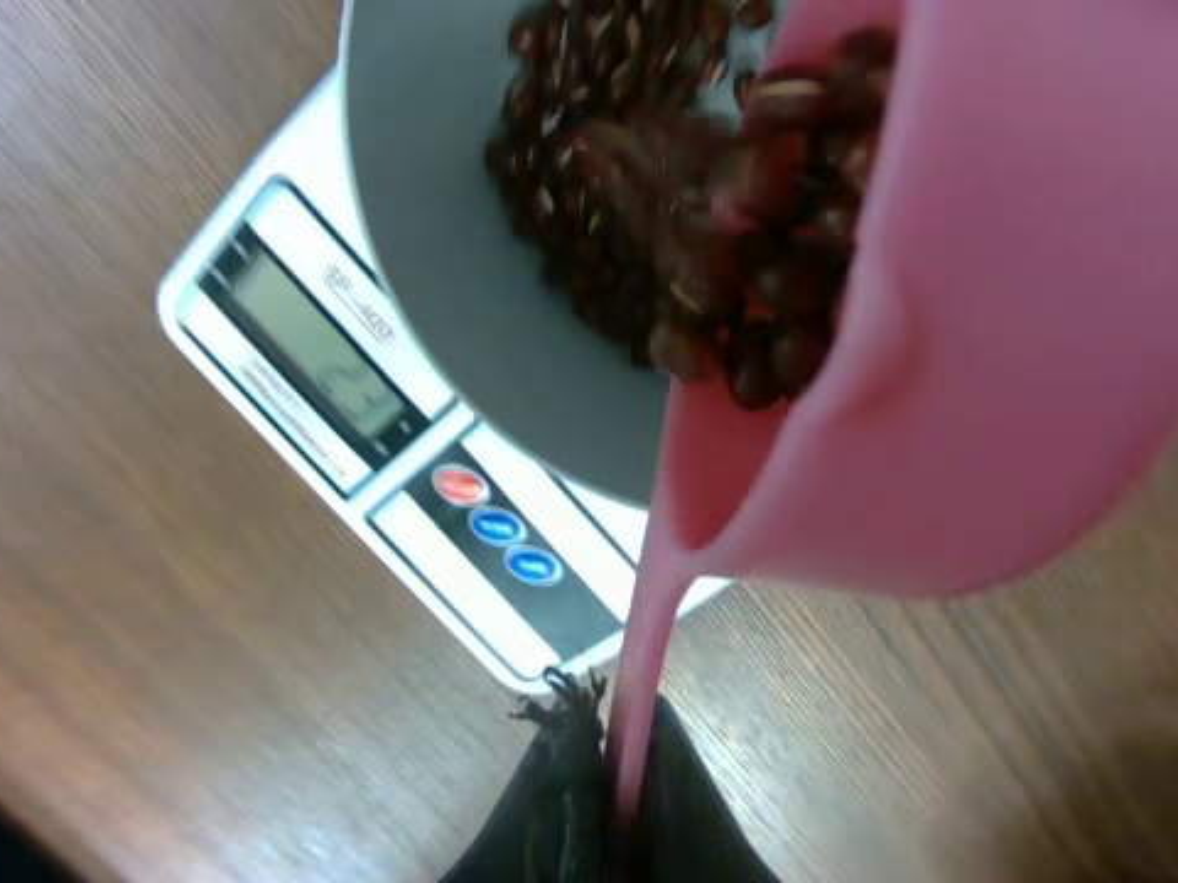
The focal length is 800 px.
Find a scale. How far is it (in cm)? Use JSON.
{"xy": [514, 548], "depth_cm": 21.3}
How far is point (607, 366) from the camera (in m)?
0.157
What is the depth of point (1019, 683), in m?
0.227
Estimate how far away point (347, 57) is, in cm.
11.3
